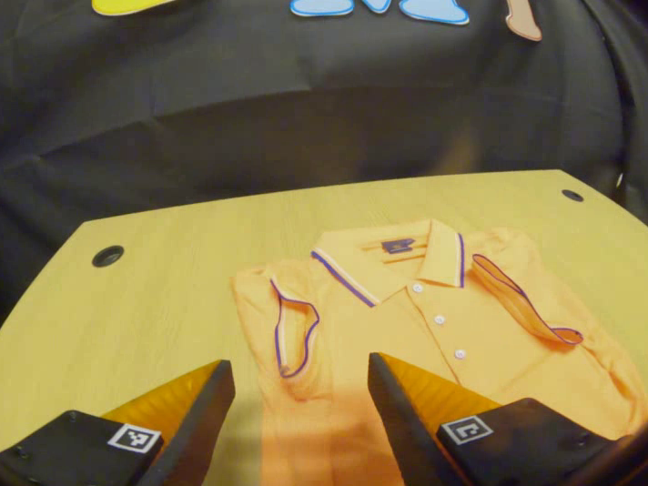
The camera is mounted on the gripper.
Check which of pixel (253, 353) and pixel (506, 116) is farther from the camera. pixel (506, 116)
Check which of pixel (157, 262) and pixel (389, 81) is farther from the camera. pixel (389, 81)
Check which of pixel (273, 426) and pixel (146, 97) is farther from the camera. pixel (146, 97)
